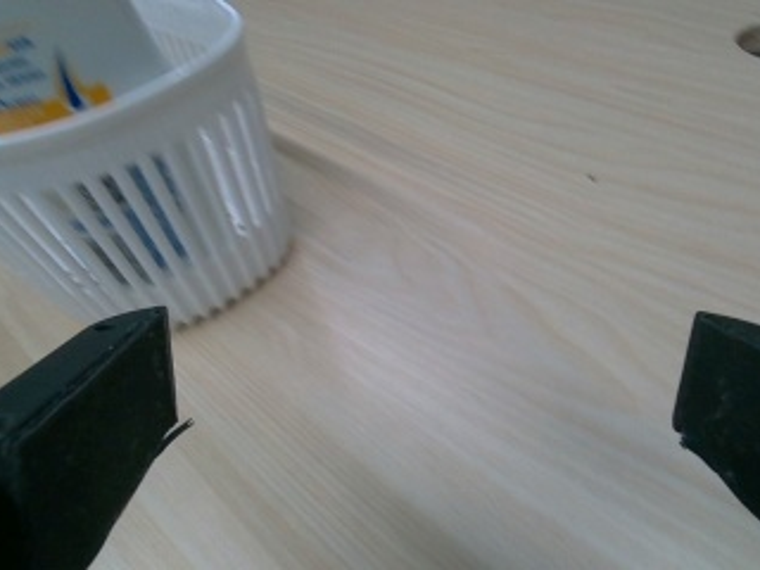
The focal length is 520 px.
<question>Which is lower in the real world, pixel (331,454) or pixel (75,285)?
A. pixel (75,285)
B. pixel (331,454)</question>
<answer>B</answer>
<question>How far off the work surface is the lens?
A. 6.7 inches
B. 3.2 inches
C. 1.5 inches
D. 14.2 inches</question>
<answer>A</answer>
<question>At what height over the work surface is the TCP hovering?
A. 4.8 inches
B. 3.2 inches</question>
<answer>B</answer>
